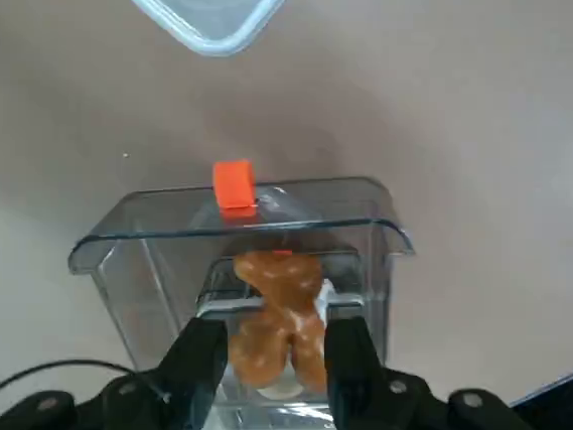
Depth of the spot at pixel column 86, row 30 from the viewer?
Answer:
Estimated at 0.243 meters.
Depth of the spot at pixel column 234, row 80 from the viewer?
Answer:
Estimated at 0.252 meters.
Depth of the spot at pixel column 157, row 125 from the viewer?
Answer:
Estimated at 0.272 meters.
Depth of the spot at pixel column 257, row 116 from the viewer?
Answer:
Estimated at 0.264 meters.
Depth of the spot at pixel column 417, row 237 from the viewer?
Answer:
Estimated at 0.306 meters.
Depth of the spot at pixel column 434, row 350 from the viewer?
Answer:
Estimated at 0.373 meters.
